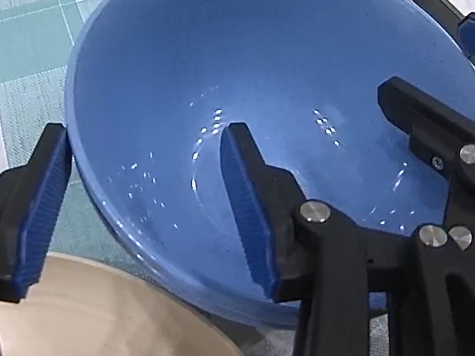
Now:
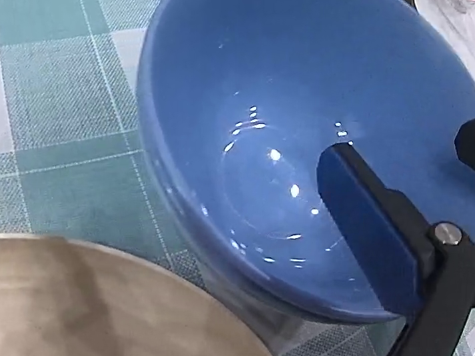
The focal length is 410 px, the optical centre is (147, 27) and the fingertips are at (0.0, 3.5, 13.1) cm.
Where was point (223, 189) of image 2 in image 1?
[194, 192]
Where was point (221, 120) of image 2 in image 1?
[189, 125]
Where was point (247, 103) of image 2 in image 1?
[213, 105]
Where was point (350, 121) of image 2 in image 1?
[330, 108]
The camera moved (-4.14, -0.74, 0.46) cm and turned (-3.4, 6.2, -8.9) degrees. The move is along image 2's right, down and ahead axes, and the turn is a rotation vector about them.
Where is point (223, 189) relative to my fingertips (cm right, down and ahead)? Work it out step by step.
Same point in image 1: (194, 192)
Lens distortion: significant, but it mostly cancels in the depth
With the camera's turn undone = (194, 192) rotated by (3.4, -6.2, 8.9) degrees = (126, 166)
Disparity in x = 126 - 223 = -97 px
Pixels from centre = 126 - 147 = -21 px
Depth = (focal length · move right - pixels from centre · move ahead) / disparity = (410 · (-4.14) - (-21) · 0.46) / (-97) = (-1697.4 - (-9.66)) / (-97) = -1687.74 / (-97) = 17.4 cm
Right of the camera ≈ 3.5 cm
Down from the camera ≈ 7.4 cm
Offset = (right, down, depth) - fingertips = (3.5, 7.4, 17.4) - (0.0, 3.5, 13.1) = (3.5, 3.9, 4.3) cm
Would the fingertips close on that exact spot? no
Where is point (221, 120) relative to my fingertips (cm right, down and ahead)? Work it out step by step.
Same point in image 1: (189, 125)
Lens distortion: small
With the camera's turn undone = (189, 125) rotated by (3.4, -6.2, 8.9) degrees = (131, 101)
Disparity in x = 131 - 221 = -90 px
Pixels from centre = 131 - 147 = -16 px
Depth = (focal length · move right - pixels from centre · move ahead) / disparity = (410 · (-4.14) - (-16) · 0.46) / (-90) = (-1697.4 - (-7.36)) / (-90) = -1690.04 / (-90) = 18.8 cm
Right of the camera ≈ 3.5 cm
Down from the camera ≈ 4.4 cm
Offset = (right, down, depth) - fingertips = (3.5, 4.4, 18.8) - (0.0, 3.5, 13.1) = (3.5, 0.9, 5.7) cm
Would the fingertips close on that exact spot? no
